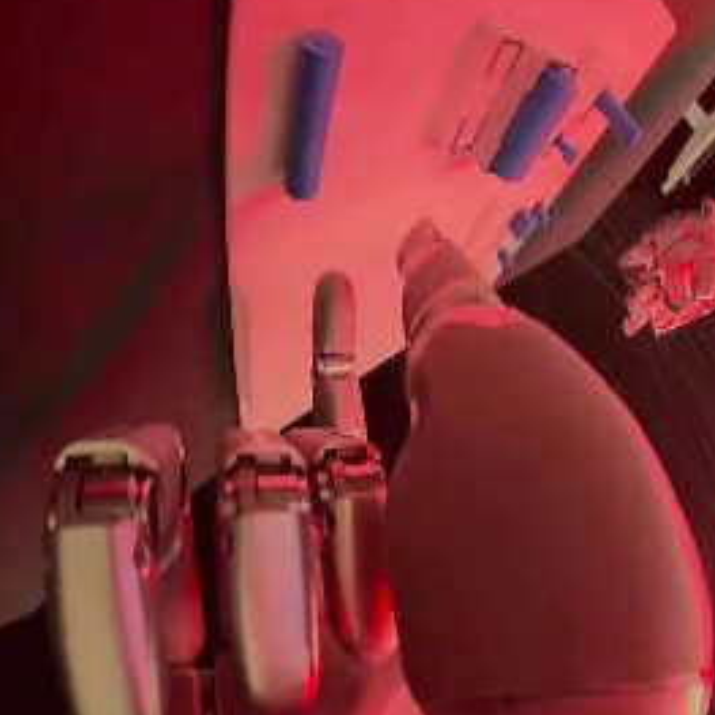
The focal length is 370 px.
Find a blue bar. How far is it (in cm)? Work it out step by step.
Location: (314, 112)
Edges: (299, 200), (322, 33)
Size in the image = sqrt((322 - 299)^2 + (200 - 33)^2) = 169 px
Actual size: about 5.3 cm
Distance from the camera = focal length * actual size / size in the image = 370 * 5.3 / 169 = 11.6 cm
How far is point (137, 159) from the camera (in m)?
0.09
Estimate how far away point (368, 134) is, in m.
0.15
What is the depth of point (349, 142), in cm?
15.0
